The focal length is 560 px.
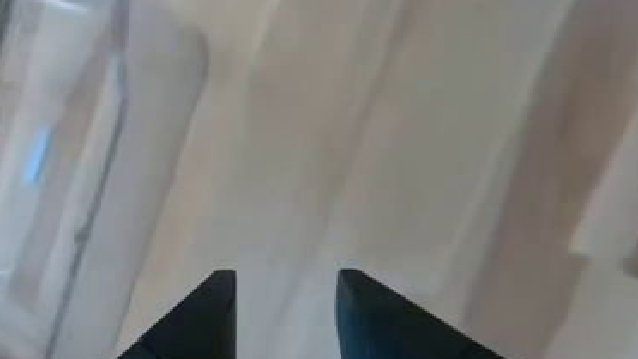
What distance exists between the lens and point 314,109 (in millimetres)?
302

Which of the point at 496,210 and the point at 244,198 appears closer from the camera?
the point at 496,210

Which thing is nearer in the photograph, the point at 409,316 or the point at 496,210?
the point at 409,316

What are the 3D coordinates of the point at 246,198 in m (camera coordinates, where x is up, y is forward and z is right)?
(-0.011, 0.311, -0.042)

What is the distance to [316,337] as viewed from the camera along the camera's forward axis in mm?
305

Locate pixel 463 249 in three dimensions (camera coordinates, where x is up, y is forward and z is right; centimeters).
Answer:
(-3.5, 28.8, 7.1)

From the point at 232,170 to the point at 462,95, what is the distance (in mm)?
127

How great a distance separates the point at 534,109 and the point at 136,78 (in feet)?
0.708

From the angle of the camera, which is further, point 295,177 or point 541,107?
point 295,177

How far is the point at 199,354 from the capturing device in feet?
0.222

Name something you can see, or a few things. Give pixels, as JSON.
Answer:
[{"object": "clear basket", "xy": [16, 145]}]

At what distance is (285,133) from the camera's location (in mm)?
306

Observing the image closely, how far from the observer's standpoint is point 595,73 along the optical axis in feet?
0.900

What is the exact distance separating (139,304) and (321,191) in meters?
0.133

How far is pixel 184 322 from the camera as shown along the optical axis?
78 millimetres

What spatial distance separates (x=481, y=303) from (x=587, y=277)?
4.9 centimetres

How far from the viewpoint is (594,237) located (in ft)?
0.908

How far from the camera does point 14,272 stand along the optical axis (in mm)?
346
